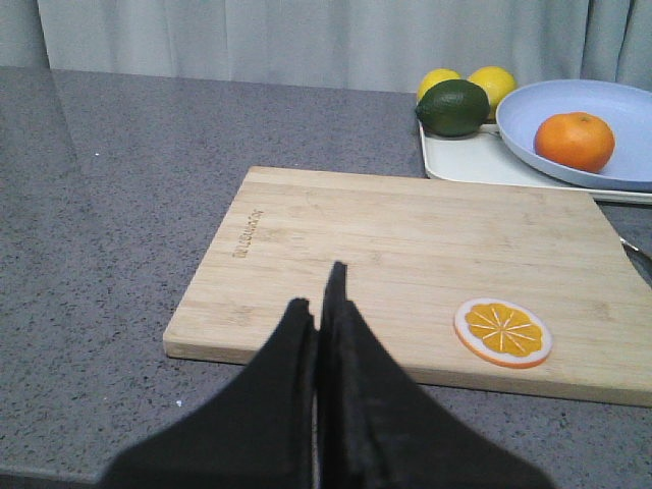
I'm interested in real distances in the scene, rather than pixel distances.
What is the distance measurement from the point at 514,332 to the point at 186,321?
0.205 metres

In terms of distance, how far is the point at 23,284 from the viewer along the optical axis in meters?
0.364

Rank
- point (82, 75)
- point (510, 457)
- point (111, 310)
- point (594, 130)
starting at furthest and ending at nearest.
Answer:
point (82, 75)
point (594, 130)
point (111, 310)
point (510, 457)

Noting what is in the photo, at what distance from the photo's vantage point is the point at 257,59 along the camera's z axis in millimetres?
772

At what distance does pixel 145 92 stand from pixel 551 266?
23.78 inches

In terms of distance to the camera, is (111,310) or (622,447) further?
(111,310)

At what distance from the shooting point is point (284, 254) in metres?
0.378

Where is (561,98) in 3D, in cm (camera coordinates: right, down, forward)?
(30.6, -16.1, 65.5)

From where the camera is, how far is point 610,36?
27.57 inches

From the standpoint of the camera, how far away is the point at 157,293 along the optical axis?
36.0 centimetres

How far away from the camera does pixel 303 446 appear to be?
0.233 feet

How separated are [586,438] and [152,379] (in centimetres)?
24.6

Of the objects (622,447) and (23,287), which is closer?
(622,447)

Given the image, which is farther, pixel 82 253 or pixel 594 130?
pixel 594 130

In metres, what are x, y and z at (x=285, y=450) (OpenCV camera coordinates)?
(-0.005, 0.028, 0.061)

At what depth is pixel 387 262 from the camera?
0.374 meters

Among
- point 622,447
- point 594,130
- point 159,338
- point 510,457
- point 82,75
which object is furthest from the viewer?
point 82,75

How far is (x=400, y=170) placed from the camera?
0.545 metres

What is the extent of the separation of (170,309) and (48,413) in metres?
0.096

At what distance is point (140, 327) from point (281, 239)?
12.1cm

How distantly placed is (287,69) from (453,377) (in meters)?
0.597

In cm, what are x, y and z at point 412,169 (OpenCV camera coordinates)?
(9.4, -5.7, 54.8)

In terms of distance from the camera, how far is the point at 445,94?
591 millimetres
